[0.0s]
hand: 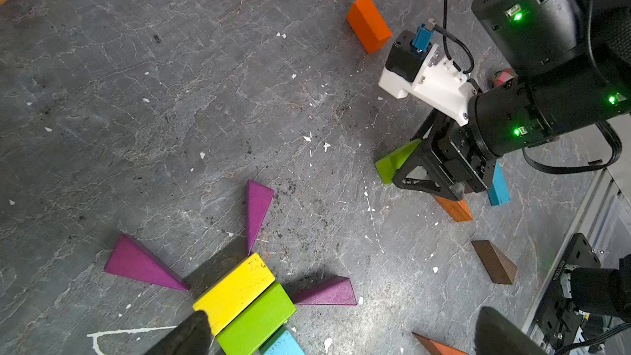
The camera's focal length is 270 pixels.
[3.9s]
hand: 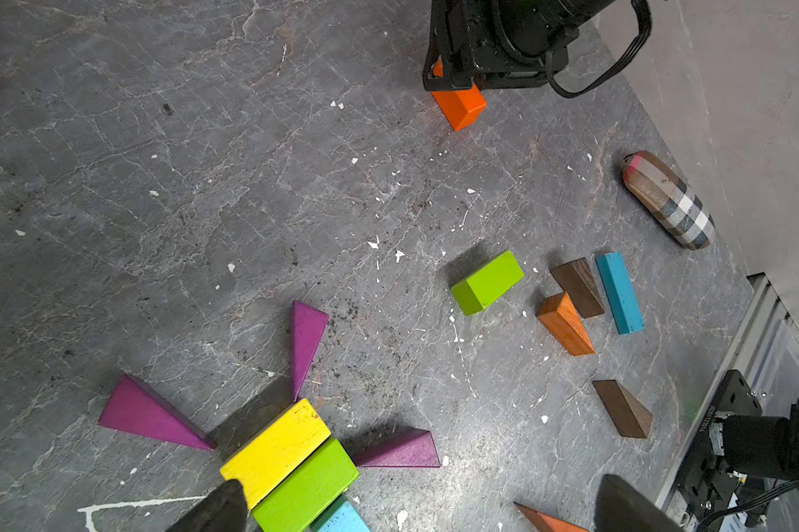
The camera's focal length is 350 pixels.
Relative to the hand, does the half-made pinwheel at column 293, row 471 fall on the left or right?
left

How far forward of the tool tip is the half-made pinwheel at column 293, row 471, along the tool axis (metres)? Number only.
0.089

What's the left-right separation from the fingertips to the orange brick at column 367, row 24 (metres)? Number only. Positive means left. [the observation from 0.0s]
-0.034

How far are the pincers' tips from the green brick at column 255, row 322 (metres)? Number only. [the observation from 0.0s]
0.158

